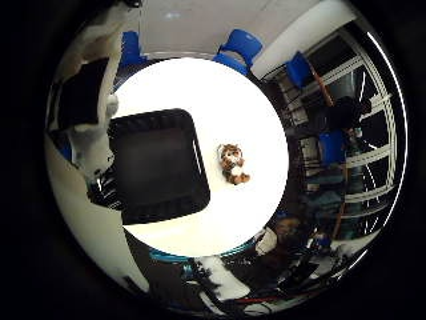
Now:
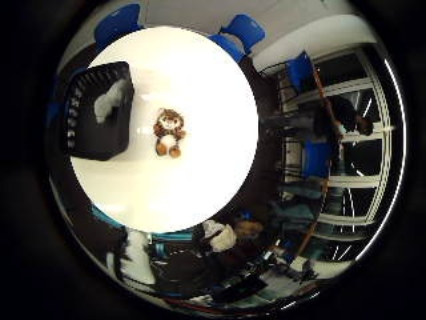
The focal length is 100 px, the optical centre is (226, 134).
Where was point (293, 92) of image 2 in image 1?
[296, 92]
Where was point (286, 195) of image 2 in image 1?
[311, 187]
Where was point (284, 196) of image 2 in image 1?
[309, 189]
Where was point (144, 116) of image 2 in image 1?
[204, 155]
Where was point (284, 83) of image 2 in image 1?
[285, 84]
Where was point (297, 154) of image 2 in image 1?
[313, 146]
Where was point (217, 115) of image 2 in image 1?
[258, 137]
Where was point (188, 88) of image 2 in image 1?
[231, 120]
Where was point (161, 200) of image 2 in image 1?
[233, 220]
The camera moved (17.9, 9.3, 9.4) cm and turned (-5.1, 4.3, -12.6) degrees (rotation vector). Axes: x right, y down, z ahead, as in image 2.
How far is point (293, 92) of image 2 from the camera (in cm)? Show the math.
Match in image 1: (296, 92)
Lens distortion: too large to triangulate
Estimated depth ≈ 228.1 cm
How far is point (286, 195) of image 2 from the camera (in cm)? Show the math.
Match in image 1: (311, 187)
Lens distortion: too large to triangulate
Estimated depth ≈ 199.5 cm
